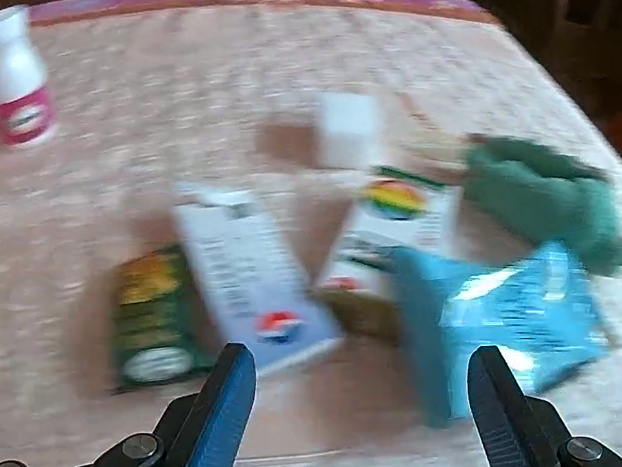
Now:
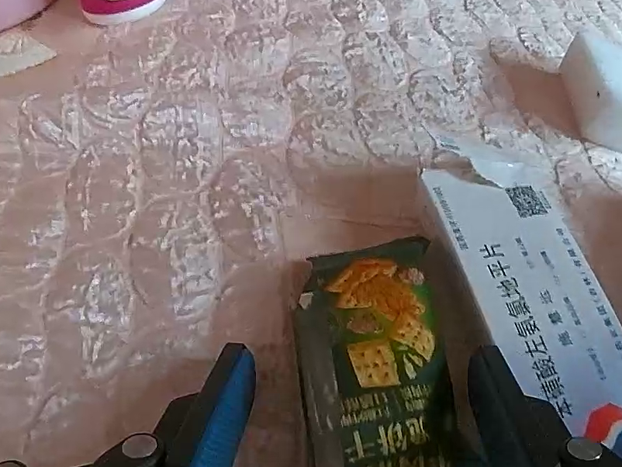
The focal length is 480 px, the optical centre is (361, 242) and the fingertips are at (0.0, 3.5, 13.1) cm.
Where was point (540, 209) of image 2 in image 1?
[251, 213]
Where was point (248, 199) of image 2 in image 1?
[99, 239]
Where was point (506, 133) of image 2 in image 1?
[263, 175]
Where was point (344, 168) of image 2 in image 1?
[148, 215]
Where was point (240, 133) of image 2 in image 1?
[98, 204]
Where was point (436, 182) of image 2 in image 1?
[187, 210]
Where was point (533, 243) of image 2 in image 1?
[242, 232]
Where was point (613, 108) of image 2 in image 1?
[330, 141]
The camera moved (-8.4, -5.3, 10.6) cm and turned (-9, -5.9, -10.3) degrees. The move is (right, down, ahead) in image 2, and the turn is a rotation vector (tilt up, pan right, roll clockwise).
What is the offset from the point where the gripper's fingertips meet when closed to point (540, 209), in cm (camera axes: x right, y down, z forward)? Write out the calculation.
Same point in image 1: (251, 213)
Lens distortion: small
Corrected for the turn = (251, 213) rotated by (9, 5.9, 10.3) degrees = (314, 122)
Parallax in x = 314 - 540 = -226 px
Pixels from centre = 314 - 361 = -47 px
Depth = (focal length * move right - pixels from centre * move ahead) / parallax = (480 * (-8.4) - (-47) * 10.6) / (-226) = (-4032 - (-498.2)) / (-226) = -3533.8 / (-226) = 15.6 cm
Right of the camera: about 6.1 cm
Down from the camera: about -1.1 cm
Offset = (right, down, depth) - fingertips = (6.1, -1.1, 15.6) - (0.0, 3.5, 13.1) = (6.1, -4.6, 2.5) cm
Would the fingertips close on that exact spot? no
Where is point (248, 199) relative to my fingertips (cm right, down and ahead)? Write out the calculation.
Same point in image 1: (99, 239)
Lens distortion: too large to triangulate
Depth by eye: about 15.7 cm
Right of the camera = (x - centre x) * depth / focal length = (248 - 361) * 15.7 / 480 = -3.7 cm
Down from the camera = (y - centre y) * depth / focal length = (199 - 242) * 15.7 / 480 = -1.4 cm
Offset = (right, down, depth) - fingertips = (-3.7, -1.4, 15.7) - (0.0, 3.5, 13.1) = (-3.7, -4.9, 2.6) cm
Would the fingertips close on that exact spot? no
